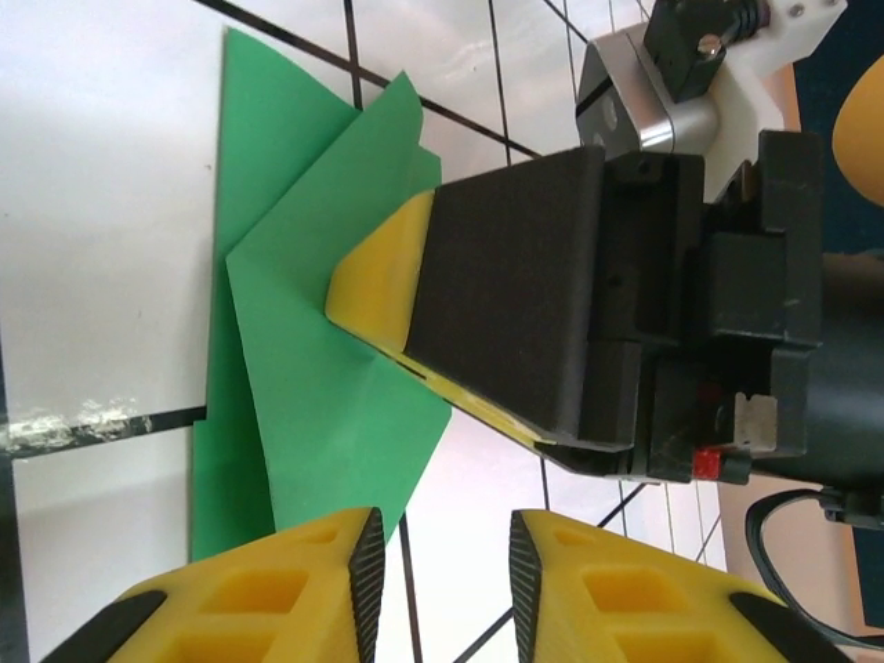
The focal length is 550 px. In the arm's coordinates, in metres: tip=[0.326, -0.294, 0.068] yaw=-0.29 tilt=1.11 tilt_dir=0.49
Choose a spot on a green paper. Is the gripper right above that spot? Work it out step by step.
Green paper: at (351, 427)
Spot straight below the gripper: (242, 512)
Offset right in the image ≈ 0.031 m
Offset up in the image ≈ 0.021 m
Image right, in the arm's axes = (cos(yaw), sin(yaw)) = (cos(-0.29), sin(-0.29)) = (0.958, -0.286)
Image up, in the arm's axes = (-sin(yaw), cos(yaw)) = (0.286, 0.958)
Move = offset right · image right + offset up · image up = 0.031 · (0.958, -0.286) + 0.021 · (0.286, 0.958) = (0.036, 0.011) m
New position = tip + move = (0.326, -0.294) + (0.036, 0.011) = (0.362, -0.283) m
Distance to move = √(0.036² + 0.011²) = 0.038 m
Lined up (within 0.02 m)? 0.038 ≥ 0.02, so no
